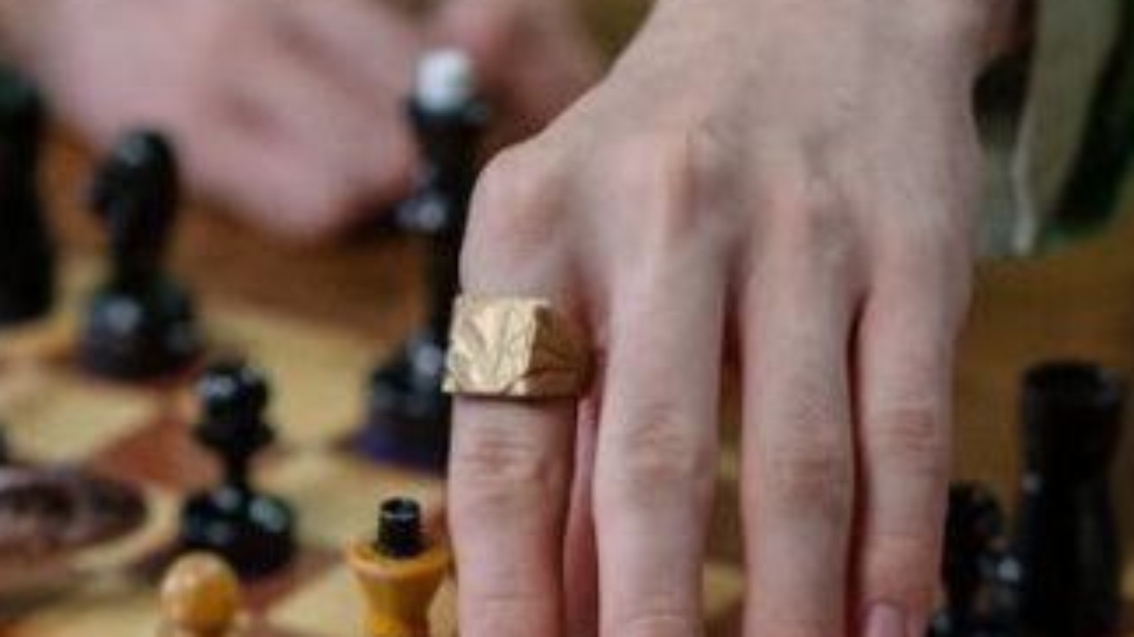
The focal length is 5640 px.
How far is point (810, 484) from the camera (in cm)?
79.6
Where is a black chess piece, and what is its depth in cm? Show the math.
Pixel: (439, 260)
Endpoints: (404, 463), (456, 50)
Apparent size = √((456 - 404)² + (463 - 50)²) = 416 px
Real size ≈ 7.3 cm
Distance from the camera = focal length · real size / apparent size = 5640 · 7.3 / 416 = 99.0 cm
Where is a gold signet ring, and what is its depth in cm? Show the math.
Pixel: (516, 351)
Endpoints: (449, 341), (589, 362)
Apparent size = √((589 - 449)² + (362 - 341)²) = 142 px
Real size ≈ 2.0 cm
Distance from the camera = focal length · real size / apparent size = 5640 · 2.0 / 142 = 79.4 cm
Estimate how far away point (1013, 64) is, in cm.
94.9
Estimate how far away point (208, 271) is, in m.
1.082
